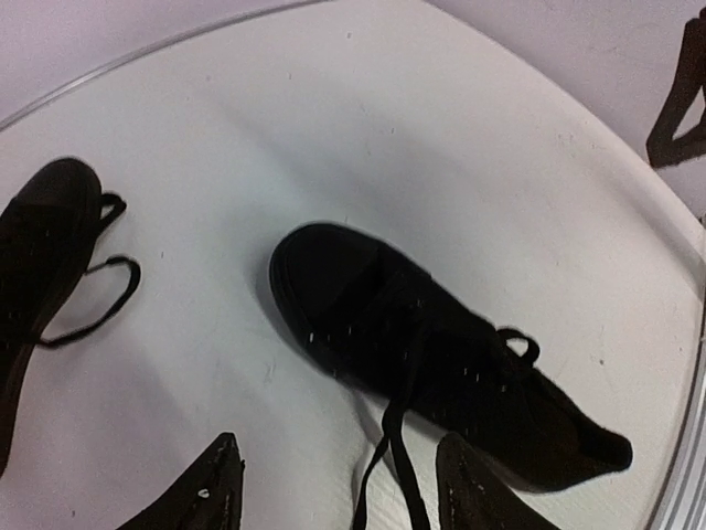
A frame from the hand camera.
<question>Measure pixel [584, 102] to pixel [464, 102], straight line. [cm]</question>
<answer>28.4 cm</answer>
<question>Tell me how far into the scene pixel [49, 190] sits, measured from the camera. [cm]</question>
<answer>20.6 cm</answer>
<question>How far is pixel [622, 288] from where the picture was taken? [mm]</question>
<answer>308 mm</answer>
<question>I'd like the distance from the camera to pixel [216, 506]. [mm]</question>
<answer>72 mm</answer>
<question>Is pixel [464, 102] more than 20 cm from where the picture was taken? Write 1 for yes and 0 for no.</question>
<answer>1</answer>
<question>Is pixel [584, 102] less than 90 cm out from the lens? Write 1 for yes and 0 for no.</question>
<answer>1</answer>
